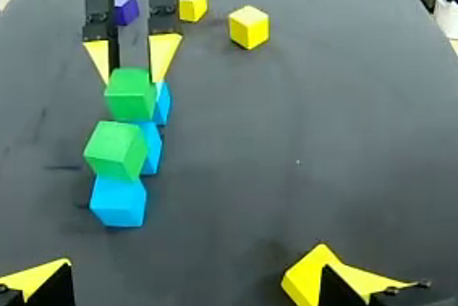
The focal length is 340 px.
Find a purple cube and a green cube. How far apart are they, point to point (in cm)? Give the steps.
Purple cube: at (127, 8), depth ~ 39.1 cm
Green cube: at (117, 149), depth ~ 21.3 cm
Offset in the image plane ~ 17.2 cm
Depth offset = 39.1 - 21.3 = 17.8 cm
Total distance = sqrt(offset in the image plane**2 + depth offset**2) = sqrt(17.2**2 + 17.8**2) = 24.8 cm
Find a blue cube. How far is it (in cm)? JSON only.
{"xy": [120, 199], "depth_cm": 22.3}
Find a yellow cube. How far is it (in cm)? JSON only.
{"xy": [250, 25], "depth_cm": 32.1}
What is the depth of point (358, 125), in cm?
26.9
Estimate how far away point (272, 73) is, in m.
0.319
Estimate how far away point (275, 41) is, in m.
0.348
